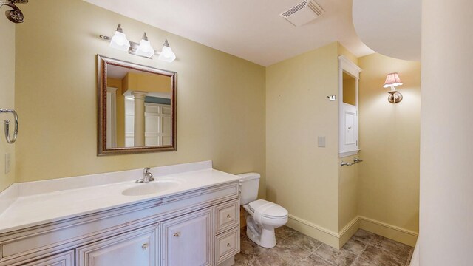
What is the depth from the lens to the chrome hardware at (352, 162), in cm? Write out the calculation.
Edges: (340, 165), (361, 159)
Actual size parallel to the image plane: about 27.7 cm
Size in the image = sqrt((361 - 340)^2 + (165 - 159)^2) = 22 px
Focal length: about 180 px
Depth = focal length * actual size / size in the image = 180 * 27.7 / 22 = 226.6 cm
